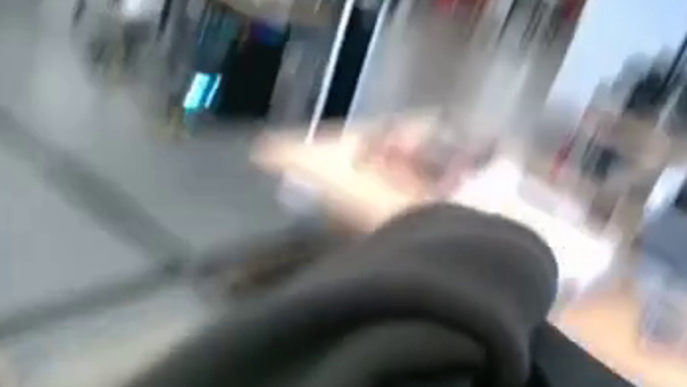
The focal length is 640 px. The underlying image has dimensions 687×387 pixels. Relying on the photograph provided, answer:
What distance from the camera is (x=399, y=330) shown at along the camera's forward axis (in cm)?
8.3

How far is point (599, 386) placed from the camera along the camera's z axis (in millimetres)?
72

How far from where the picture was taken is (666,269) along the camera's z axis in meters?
1.087

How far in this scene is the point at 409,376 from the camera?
0.077 metres
